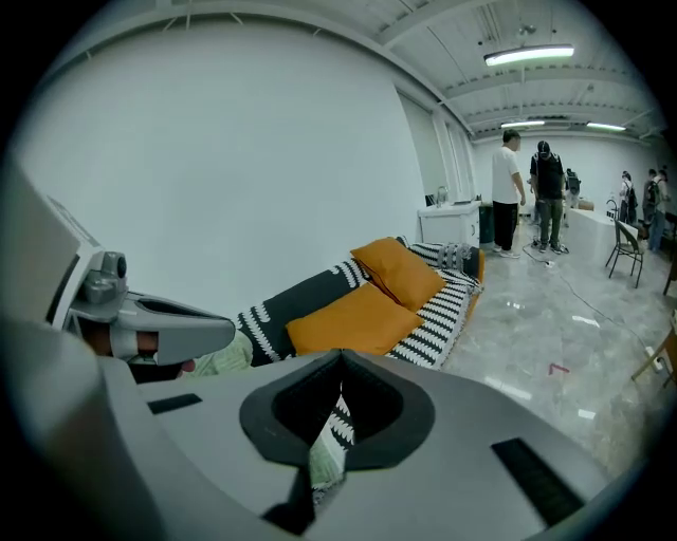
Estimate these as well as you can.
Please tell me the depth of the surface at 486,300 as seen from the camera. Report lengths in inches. 45 in
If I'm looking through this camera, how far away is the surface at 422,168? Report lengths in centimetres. 178 cm
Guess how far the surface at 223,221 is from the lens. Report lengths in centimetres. 60 cm
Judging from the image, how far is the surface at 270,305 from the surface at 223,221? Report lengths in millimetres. 456 mm
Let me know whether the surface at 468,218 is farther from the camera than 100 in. no
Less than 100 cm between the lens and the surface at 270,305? yes
